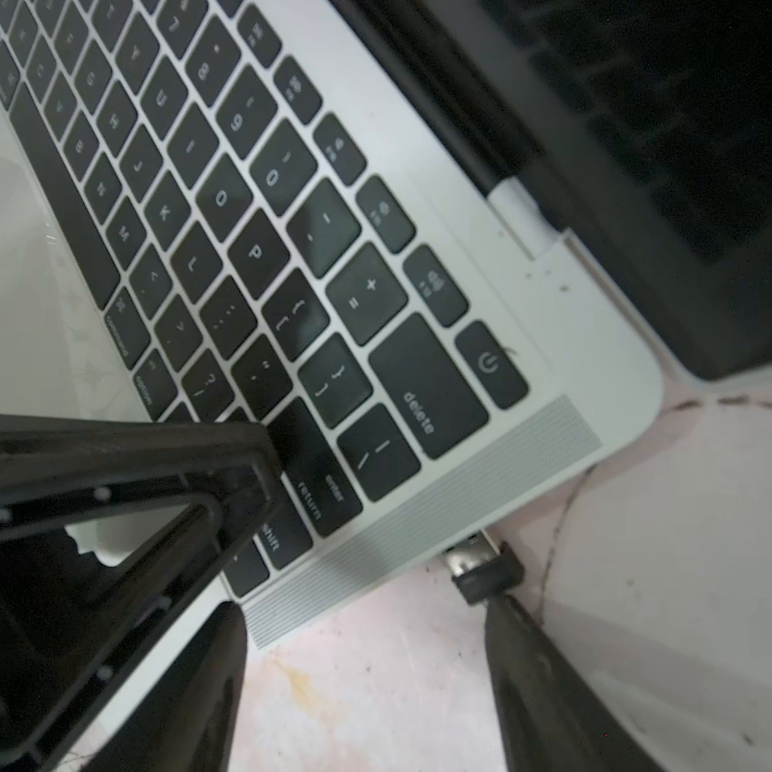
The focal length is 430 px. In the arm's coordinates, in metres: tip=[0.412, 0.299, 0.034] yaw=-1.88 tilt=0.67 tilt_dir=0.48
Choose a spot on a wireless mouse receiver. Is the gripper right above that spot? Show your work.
Wireless mouse receiver: at (485, 565)
Where the gripper would land: (398, 588)
Gap right in the image ≈ 0.024 m
Gap up in the image ≈ 0.014 m
Image right, in the arm's axes = (cos(yaw), sin(yaw)) = (cos(-1.88), sin(-1.88)) = (-0.304, -0.953)
Image up, in the arm's axes = (-sin(yaw), cos(yaw)) = (0.953, -0.304)
Move = gap right × image right + gap up × image up = 0.024 × (-0.304, -0.953) + 0.014 × (0.953, -0.304) = (0.006, -0.027) m
Target = tip + move = (0.412, 0.299) + (0.006, -0.027) = (0.418, 0.272) m
Distance to move = √(0.006² + (-0.027)²) = 0.028 m
Lined up (within 0.02 m)? 0.028 ≥ 0.02, so no
